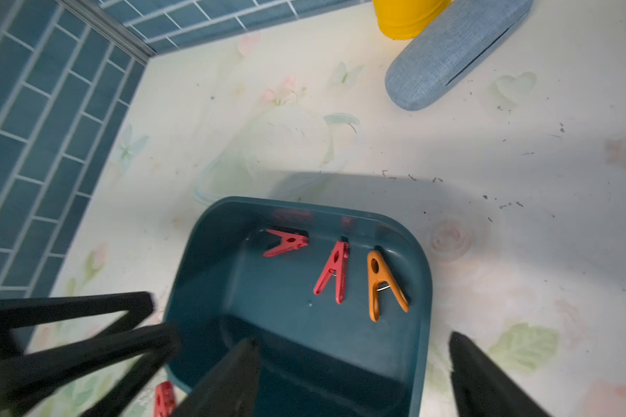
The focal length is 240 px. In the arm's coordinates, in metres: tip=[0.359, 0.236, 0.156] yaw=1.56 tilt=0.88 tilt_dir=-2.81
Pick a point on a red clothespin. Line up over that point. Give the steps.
Red clothespin: at (335, 265)
Where the gripper would land: (407, 322)
Gap right in the image ~ -0.067 m
Gap up in the image ~ 0.047 m
Image right, in the arm's axes = (cos(yaw), sin(yaw)) = (cos(1.56), sin(1.56)) = (0.011, 1.000)
Image up, in the arm's axes = (-sin(yaw), cos(yaw)) = (-1.000, 0.011)
Move = gap right * image right + gap up * image up = -0.067 * (0.011, 1.000) + 0.047 * (-1.000, 0.011) = (-0.048, -0.066) m
Goal = tip + move = (0.359, 0.236) + (-0.048, -0.066) = (0.311, 0.170) m
Length of the move = sqrt((-0.048)**2 + (-0.066)**2) = 0.082 m
Lined up already (within 0.02 m)? 0.082 >= 0.02, so no
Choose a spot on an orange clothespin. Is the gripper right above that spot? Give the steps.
Orange clothespin: at (378, 269)
Where the gripper would land: (407, 322)
Gap right in the image ~ -0.023 m
Gap up in the image ~ 0.043 m
Image right, in the arm's axes = (cos(yaw), sin(yaw)) = (cos(1.56), sin(1.56)) = (0.011, 1.000)
Image up, in the arm's axes = (-sin(yaw), cos(yaw)) = (-1.000, 0.011)
Move = gap right * image right + gap up * image up = -0.023 * (0.011, 1.000) + 0.043 * (-1.000, 0.011) = (-0.043, -0.023) m
Goal = tip + move = (0.359, 0.236) + (-0.043, -0.023) = (0.316, 0.213) m
Length of the move = sqrt((-0.043)**2 + (-0.023)**2) = 0.049 m
Lined up (within 0.02 m)? 0.049 >= 0.02, so no
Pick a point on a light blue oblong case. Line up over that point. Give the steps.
Light blue oblong case: at (489, 10)
Where the gripper would land: (407, 322)
Gap right in the image ~ 0.104 m
Gap up in the image ~ 0.264 m
Image right, in the arm's axes = (cos(yaw), sin(yaw)) = (cos(1.56), sin(1.56)) = (0.011, 1.000)
Image up, in the arm's axes = (-sin(yaw), cos(yaw)) = (-1.000, 0.011)
Move = gap right * image right + gap up * image up = 0.104 * (0.011, 1.000) + 0.264 * (-1.000, 0.011) = (-0.263, 0.107) m
Goal = tip + move = (0.359, 0.236) + (-0.263, 0.107) = (0.096, 0.343) m
Length of the move = sqrt((-0.263)**2 + 0.107**2) = 0.284 m
Lined up already (within 0.02 m)? 0.284 >= 0.02, so no
